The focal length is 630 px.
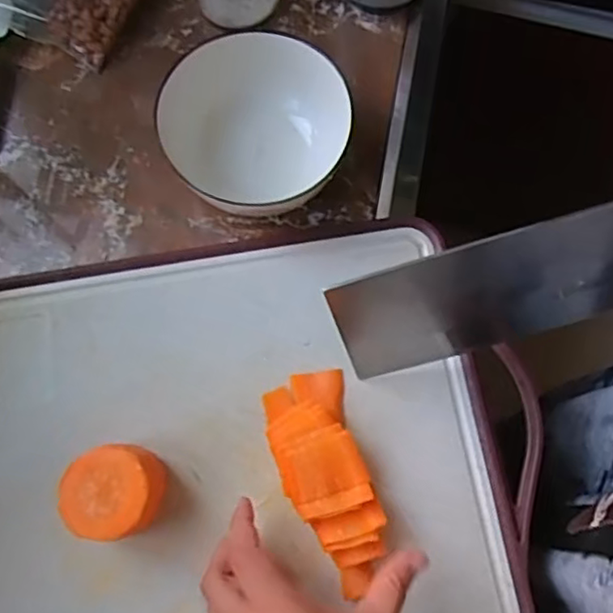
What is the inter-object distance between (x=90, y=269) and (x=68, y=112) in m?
0.150

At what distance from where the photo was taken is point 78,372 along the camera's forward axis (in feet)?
1.481

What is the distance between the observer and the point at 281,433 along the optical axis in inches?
16.33

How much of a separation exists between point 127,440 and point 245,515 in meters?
0.111

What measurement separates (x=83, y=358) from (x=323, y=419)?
0.579ft

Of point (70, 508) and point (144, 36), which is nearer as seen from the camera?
point (70, 508)

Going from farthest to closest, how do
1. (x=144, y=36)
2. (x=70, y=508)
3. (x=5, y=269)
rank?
(x=144, y=36), (x=5, y=269), (x=70, y=508)

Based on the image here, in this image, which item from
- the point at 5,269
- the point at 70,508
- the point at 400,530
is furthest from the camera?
the point at 5,269

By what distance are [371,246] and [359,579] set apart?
0.226 m

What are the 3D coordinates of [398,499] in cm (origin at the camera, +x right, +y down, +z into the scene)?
(6.2, 12.9, 42.9)

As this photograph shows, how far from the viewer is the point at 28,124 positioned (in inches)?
20.28

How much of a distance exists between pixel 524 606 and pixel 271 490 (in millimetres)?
178

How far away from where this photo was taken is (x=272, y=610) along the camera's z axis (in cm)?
34.2

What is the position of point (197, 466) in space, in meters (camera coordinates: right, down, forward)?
(-0.073, 0.107, 0.435)

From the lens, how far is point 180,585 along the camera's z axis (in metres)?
0.416

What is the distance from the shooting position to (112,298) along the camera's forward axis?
1.516 feet

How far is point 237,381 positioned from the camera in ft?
1.465

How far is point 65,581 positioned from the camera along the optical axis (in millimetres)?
409

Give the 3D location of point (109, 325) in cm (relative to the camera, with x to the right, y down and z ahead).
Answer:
(-14.1, 1.3, 45.8)

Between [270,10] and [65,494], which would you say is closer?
[65,494]

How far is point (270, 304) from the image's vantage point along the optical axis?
18.05 inches

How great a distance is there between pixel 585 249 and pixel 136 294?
308mm

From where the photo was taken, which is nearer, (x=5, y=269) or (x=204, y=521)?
(x=204, y=521)
